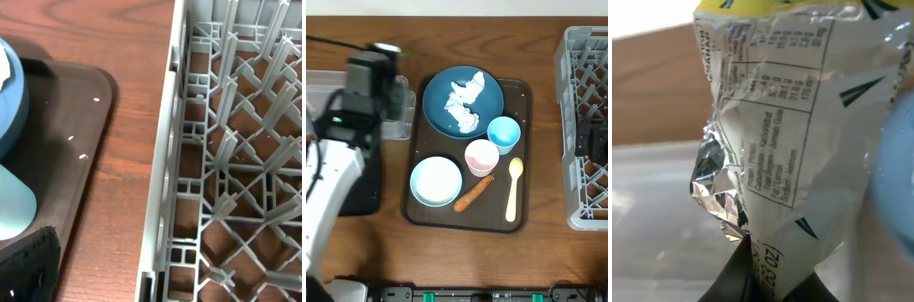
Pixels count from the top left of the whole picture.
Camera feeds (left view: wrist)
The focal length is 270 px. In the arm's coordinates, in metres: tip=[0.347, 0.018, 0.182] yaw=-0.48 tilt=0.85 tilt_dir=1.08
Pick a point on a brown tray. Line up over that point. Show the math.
Brown tray: at (73, 126)
Going straight down, the gripper lands at: (186, 264)
Error right in the image ≈ -0.133 m
Error up in the image ≈ 0.149 m
Image right, in the arm's axes = (cos(yaw), sin(yaw)) = (cos(-0.48), sin(-0.48)) = (0.887, -0.462)
Image up, in the arm's axes = (-sin(yaw), cos(yaw)) = (0.462, 0.887)
Move = error right × image right + error up × image up = -0.133 × (0.887, -0.462) + 0.149 × (0.462, 0.887) = (-0.049, 0.194) m
Target = tip + move = (0.347, 0.018) + (-0.049, 0.194) = (0.298, 0.212) m
Distance to move = √((-0.049)² + 0.194²) = 0.200 m
Lined up before moving (within 0.02 m)? 0.200 ≥ 0.02, so no
